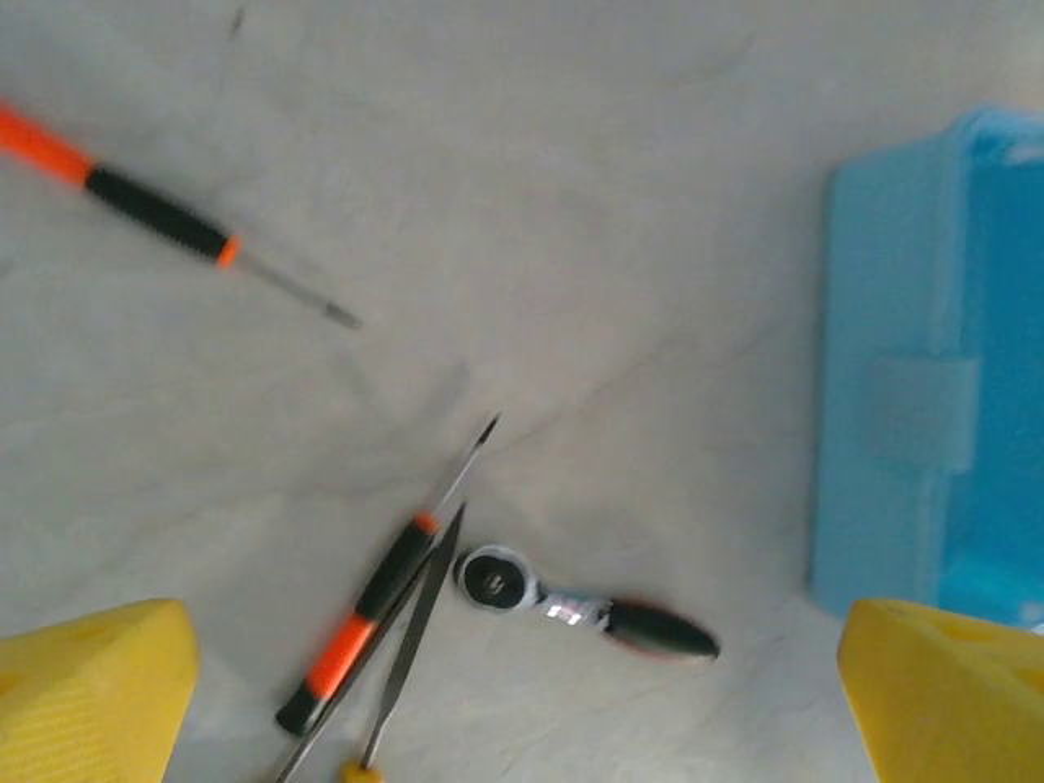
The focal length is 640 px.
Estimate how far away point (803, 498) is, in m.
0.354
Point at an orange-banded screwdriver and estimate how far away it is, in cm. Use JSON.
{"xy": [26, 139], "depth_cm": 19.3}
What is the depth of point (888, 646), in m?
0.083
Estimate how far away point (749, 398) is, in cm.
33.0
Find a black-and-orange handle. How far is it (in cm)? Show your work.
Position in the image: (415, 542)
Endpoints: (287, 731), (433, 517)
Span in pixels = √((433 − 287)² + (731 − 517)²) = 259 px
Actual span ≈ 9.6 cm
Distance = focal length × actual span / span in pixels = 640 × 9.6 / 259 = 23.7 cm
